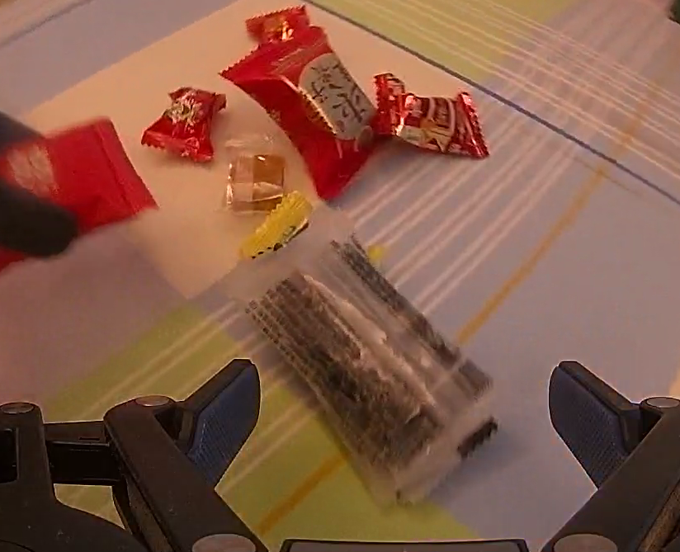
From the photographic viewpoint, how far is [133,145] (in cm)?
25.8

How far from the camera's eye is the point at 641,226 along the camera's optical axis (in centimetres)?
24.0

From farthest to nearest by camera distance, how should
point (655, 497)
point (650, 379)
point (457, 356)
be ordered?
point (650, 379) > point (457, 356) > point (655, 497)

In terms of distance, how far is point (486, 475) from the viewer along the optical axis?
17.9 centimetres

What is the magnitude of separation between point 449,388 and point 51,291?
0.476ft

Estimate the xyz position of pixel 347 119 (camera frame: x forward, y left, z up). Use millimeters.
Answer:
(237, -3, 61)

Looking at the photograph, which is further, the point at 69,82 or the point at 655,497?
the point at 69,82

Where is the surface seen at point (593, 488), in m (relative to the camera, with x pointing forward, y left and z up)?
(0.175, -0.078, -0.068)

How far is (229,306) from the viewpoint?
0.213 m

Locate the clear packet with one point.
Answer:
(381, 380)

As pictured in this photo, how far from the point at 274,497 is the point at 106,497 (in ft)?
0.161

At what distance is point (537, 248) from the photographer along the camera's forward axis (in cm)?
23.2

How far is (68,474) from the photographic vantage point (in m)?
0.086

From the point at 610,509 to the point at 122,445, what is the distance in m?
0.065

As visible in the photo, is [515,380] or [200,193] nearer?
[515,380]

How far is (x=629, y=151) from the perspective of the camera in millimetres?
267

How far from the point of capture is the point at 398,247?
230mm

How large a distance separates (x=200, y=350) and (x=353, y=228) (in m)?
0.074
